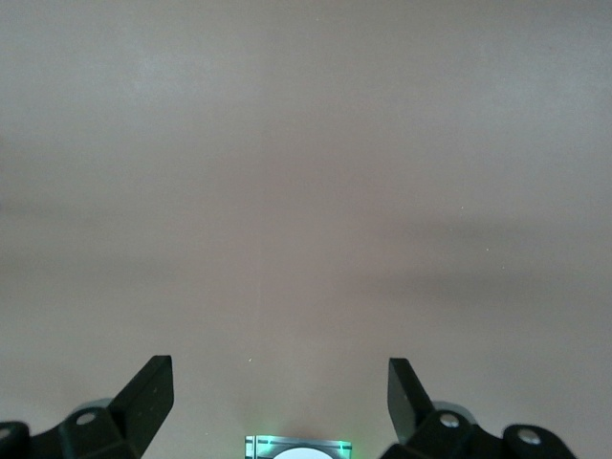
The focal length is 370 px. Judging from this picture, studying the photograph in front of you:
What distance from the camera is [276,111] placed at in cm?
52.8

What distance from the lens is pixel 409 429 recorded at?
0.118 meters

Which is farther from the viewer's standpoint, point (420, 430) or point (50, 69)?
point (50, 69)

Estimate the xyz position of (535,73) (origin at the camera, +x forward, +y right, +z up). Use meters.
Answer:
(0.506, 0.313, 0.218)

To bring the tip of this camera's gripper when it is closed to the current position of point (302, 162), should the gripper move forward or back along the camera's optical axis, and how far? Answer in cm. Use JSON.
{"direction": "forward", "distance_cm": 38.2}

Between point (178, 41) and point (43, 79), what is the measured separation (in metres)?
0.206

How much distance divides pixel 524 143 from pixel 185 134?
49.3cm

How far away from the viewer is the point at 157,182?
1.835 ft

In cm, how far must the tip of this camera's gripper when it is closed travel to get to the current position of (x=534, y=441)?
9.9

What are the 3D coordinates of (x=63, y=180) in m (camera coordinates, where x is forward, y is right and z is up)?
(0.562, -0.376, 0.078)

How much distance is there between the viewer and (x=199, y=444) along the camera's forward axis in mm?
686

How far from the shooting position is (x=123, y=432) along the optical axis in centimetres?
11.3

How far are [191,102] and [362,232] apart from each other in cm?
31.6

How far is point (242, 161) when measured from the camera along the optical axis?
54.8cm

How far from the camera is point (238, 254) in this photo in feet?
1.924

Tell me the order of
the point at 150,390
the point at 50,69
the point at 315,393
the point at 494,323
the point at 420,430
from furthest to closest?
the point at 315,393
the point at 494,323
the point at 50,69
the point at 150,390
the point at 420,430

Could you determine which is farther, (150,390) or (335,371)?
(335,371)

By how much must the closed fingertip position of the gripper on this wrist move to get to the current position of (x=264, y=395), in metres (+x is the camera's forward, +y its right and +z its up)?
(0.490, -0.067, -0.232)

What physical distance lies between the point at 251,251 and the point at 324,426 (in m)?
0.353

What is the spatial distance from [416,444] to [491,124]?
531 mm

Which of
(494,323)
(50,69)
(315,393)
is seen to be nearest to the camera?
(50,69)

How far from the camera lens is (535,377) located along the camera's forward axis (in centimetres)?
62.9

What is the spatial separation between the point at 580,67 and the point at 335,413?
65.9cm

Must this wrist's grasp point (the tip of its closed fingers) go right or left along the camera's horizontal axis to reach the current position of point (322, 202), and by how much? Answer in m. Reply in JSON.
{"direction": "right", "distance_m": 0.032}

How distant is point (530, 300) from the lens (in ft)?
1.946

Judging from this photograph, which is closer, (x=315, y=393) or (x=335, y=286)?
(x=335, y=286)

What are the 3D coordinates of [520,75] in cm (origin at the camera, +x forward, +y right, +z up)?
(50.7, 29.4, 21.6)
